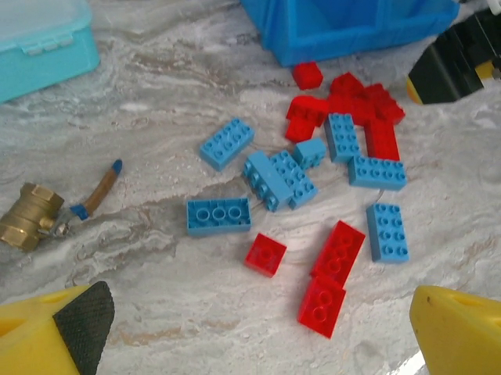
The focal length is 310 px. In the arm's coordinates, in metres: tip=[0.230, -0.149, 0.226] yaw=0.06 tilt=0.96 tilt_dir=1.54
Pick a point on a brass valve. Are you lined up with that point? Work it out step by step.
Brass valve: at (32, 215)
Spot straight below the gripper: (229, 340)
Gap right in the picture ≈ -0.184 m
Gap up in the picture ≈ 0.098 m
Picture right, in the arm's axes = (cos(yaw), sin(yaw)) = (cos(0.06), sin(0.06)) = (0.998, 0.060)
Picture up, in the arm's axes = (-sin(yaw), cos(yaw)) = (-0.060, 0.998)
Move = gap right × picture right + gap up × picture up = -0.184 × (0.998, 0.060) + 0.098 × (-0.060, 0.998) = (-0.190, 0.087) m
Goal = tip + move = (0.230, -0.149) + (-0.190, 0.087) = (0.040, -0.062) m
Length of the move = √((-0.190)² + 0.087²) = 0.209 m
Lined up (within 0.02 m)? 0.209 ≥ 0.02, so no
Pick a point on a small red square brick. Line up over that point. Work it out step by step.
Small red square brick: at (266, 254)
Spot straight below the gripper: (229, 340)
Gap right in the picture ≈ 0.032 m
Gap up in the picture ≈ 0.075 m
Picture right, in the arm's axes = (cos(yaw), sin(yaw)) = (cos(0.06), sin(0.06)) = (0.998, 0.060)
Picture up, in the arm's axes = (-sin(yaw), cos(yaw)) = (-0.060, 0.998)
Move = gap right × picture right + gap up × picture up = 0.032 × (0.998, 0.060) + 0.075 × (-0.060, 0.998) = (0.027, 0.077) m
Goal = tip + move = (0.230, -0.149) + (0.027, 0.077) = (0.257, -0.072) m
Length of the move = √(0.027² + 0.077²) = 0.082 m
Lined up before the move (within 0.02 m)? 0.082 ≥ 0.02, so no
